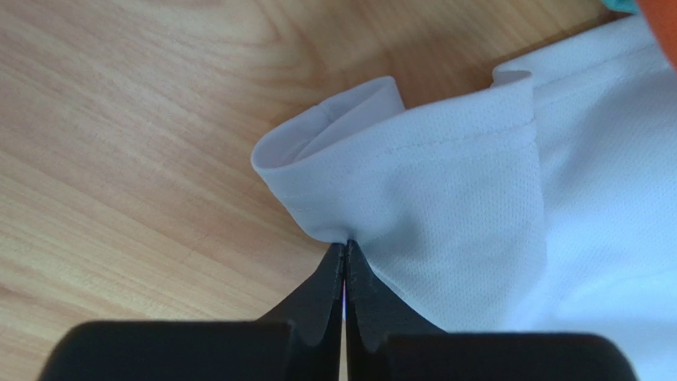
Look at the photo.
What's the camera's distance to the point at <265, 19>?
4.5 inches
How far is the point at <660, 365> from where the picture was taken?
7.6 inches
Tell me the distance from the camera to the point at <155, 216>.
5.3 inches
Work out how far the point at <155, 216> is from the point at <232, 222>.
1.0 inches
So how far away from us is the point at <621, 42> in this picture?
5.1 inches
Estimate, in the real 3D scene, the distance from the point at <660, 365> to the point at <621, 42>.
6.6 inches
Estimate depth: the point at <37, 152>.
4.7 inches
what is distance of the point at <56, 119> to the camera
4.6 inches
